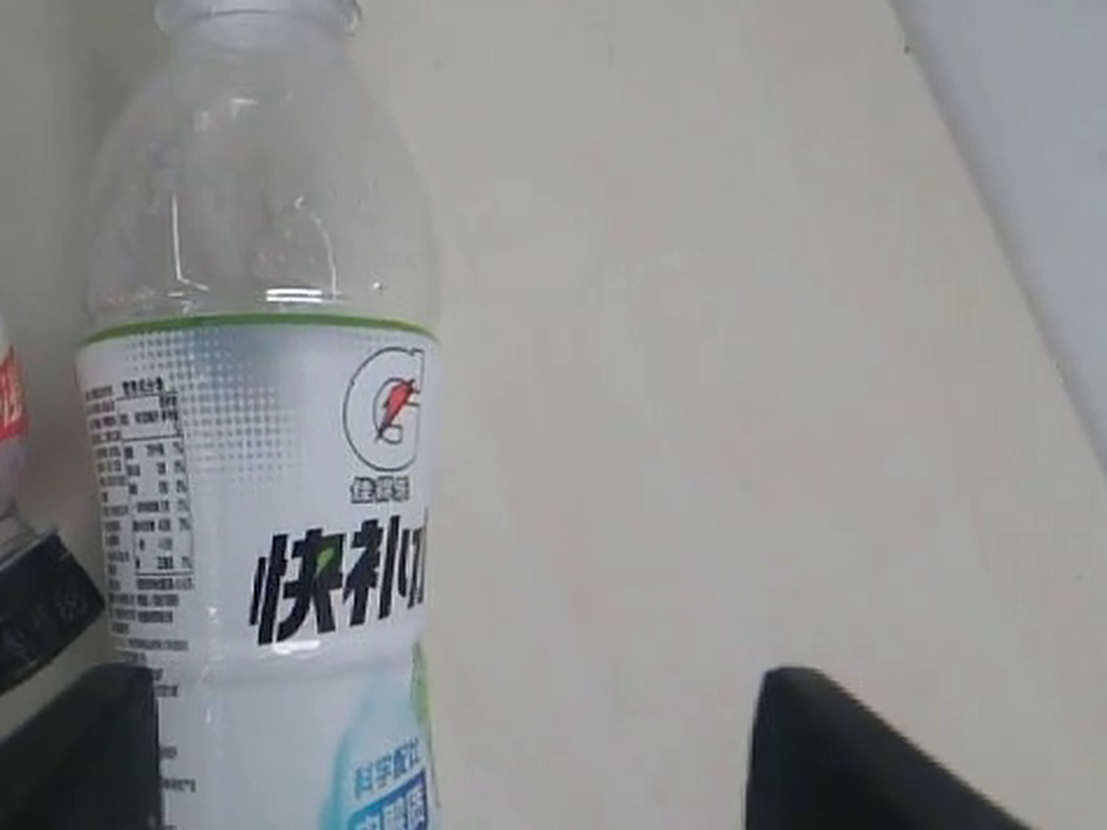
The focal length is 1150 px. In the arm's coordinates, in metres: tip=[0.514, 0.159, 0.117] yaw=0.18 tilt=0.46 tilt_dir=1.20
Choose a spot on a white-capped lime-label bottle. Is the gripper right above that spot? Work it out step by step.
White-capped lime-label bottle: at (283, 593)
Where the gripper would land: (338, 638)
Offset right in the picture: about -0.010 m
Offset up in the picture: about 0.008 m
Picture right, in the arm's axes = (cos(yaw), sin(yaw)) = (cos(0.18), sin(0.18)) = (0.984, 0.179)
Picture up, in the arm's axes = (-sin(yaw), cos(yaw)) = (-0.179, 0.984)
Move = offset right * picture right + offset up * picture up = -0.010 * (0.984, 0.179) + 0.008 * (-0.179, 0.984) = (-0.011, 0.006) m
Goal = tip + move = (0.514, 0.159) + (-0.011, 0.006) = (0.503, 0.165) m
Distance to move = sqrt((-0.011)^2 + 0.006^2) = 0.013 m
Lined up (within 0.02 m)? 0.013 < 0.02, so yes
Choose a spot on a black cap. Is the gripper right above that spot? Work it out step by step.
Black cap: at (8, 619)
Where the gripper would land: (338, 638)
Offset right in the picture: about -0.055 m
Offset up in the picture: about 0.002 m
Picture right, in the arm's axes = (cos(yaw), sin(yaw)) = (cos(0.18), sin(0.18)) = (0.984, 0.179)
Picture up, in the arm's axes = (-sin(yaw), cos(yaw)) = (-0.179, 0.984)
Move = offset right * picture right + offset up * picture up = -0.055 * (0.984, 0.179) + 0.002 * (-0.179, 0.984) = (-0.054, -0.008) m
Goal = tip + move = (0.514, 0.159) + (-0.054, -0.008) = (0.460, 0.151) m
Distance to move = sqrt((-0.054)^2 + (-0.008)^2) = 0.055 m
Lined up (within 0.02 m)? 0.055 >= 0.02, so no
